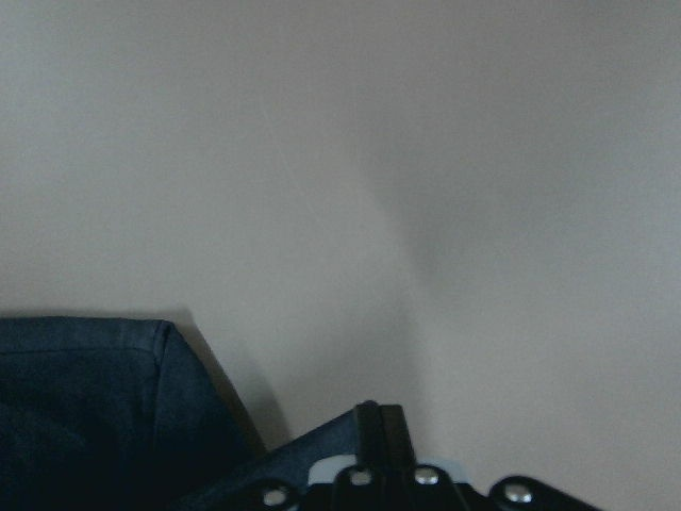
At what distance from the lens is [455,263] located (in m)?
0.224

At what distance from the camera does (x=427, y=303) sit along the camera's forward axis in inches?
8.76

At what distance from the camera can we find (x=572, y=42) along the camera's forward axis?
235 millimetres

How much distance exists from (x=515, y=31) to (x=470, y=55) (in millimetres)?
25

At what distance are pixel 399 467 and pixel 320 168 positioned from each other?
152 mm

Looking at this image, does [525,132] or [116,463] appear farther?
[525,132]

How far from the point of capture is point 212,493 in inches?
6.79

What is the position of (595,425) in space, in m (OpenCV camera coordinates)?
(0.108, 0.073, 0.208)

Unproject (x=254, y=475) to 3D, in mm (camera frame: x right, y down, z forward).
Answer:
(-32, 82, 182)

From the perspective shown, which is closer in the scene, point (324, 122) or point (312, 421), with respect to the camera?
point (312, 421)

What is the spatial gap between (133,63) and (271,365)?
0.544ft

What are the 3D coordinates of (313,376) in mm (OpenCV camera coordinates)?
(-13, 54, 218)

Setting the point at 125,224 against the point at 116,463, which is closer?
the point at 116,463

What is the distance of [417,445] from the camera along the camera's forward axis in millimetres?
211

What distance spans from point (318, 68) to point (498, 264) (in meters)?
0.127

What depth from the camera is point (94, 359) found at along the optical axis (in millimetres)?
214

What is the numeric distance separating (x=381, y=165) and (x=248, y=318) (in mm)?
95

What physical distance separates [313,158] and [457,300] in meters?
0.095

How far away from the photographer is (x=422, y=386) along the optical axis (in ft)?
0.709

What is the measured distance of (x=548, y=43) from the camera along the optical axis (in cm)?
23.6

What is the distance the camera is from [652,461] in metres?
0.204
